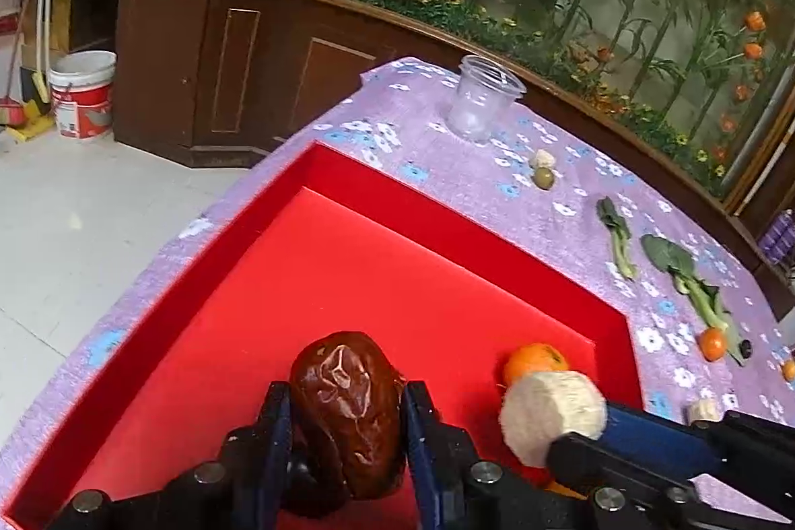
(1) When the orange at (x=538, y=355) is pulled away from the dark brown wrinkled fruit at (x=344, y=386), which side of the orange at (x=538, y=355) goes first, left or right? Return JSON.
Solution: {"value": "right"}
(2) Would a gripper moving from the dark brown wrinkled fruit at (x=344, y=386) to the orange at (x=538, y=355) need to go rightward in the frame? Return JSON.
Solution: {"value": "yes"}
